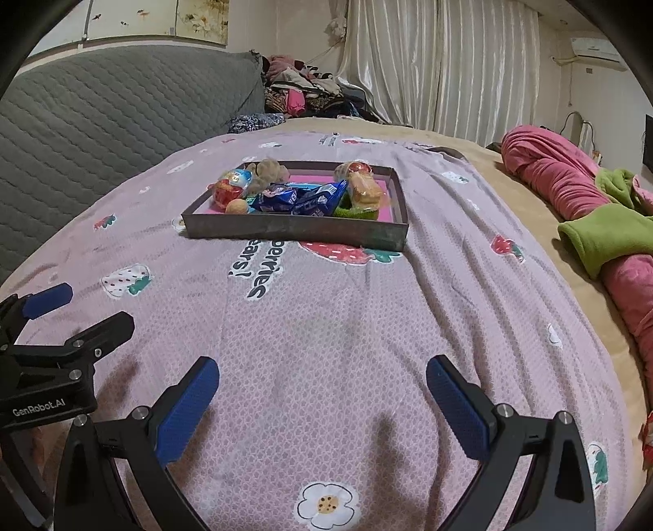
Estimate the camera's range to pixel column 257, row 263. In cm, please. 26.0
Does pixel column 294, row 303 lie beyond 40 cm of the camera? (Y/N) N
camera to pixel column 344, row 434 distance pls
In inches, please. 5.0
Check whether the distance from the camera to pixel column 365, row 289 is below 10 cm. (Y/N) N
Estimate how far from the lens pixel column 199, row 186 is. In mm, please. 438
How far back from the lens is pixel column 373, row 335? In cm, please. 18.0
